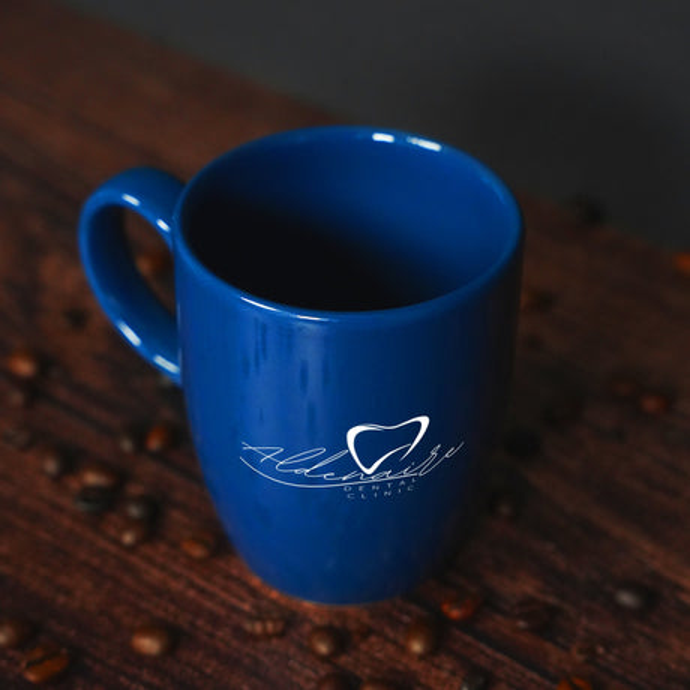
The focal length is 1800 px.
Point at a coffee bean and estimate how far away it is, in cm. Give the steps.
Location: (45, 663)
Endpoints: (23, 674), (68, 653)
Size in pixels = sqrt((68 - 23)^2 + (674 - 653)^2) = 50 px
True size: about 1.3 cm
Distance from the camera = focal length * true size / size in pixels = 1800 * 1.3 / 50 = 46.8 cm
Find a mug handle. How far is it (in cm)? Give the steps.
Location: (122, 266)
Endpoints: (120, 173), (176, 383)
Size in pixels = sqrt((176 - 120)^2 + (383 - 173)^2) = 217 px
True size: about 5.7 cm
Distance from the camera = focal length * true size / size in pixels = 1800 * 5.7 / 217 = 47.3 cm
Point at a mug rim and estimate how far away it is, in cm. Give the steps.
Location: (356, 314)
Endpoints: (173, 233), (521, 224)
Size in pixels = sqrt((521 - 173)^2 + (233 - 224)^2) = 348 px
True size: about 8.1 cm
Distance from the camera = focal length * true size / size in pixels = 1800 * 8.1 / 348 = 41.9 cm
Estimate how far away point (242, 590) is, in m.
0.481
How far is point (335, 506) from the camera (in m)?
0.435
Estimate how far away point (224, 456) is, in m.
0.442
